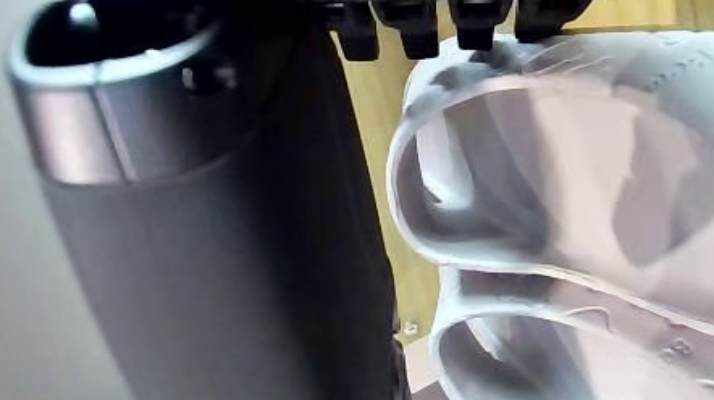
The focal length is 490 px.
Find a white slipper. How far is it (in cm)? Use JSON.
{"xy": [697, 176], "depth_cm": 9.9}
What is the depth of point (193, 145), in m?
0.046
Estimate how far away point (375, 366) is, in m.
0.070
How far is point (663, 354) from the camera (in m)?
0.120
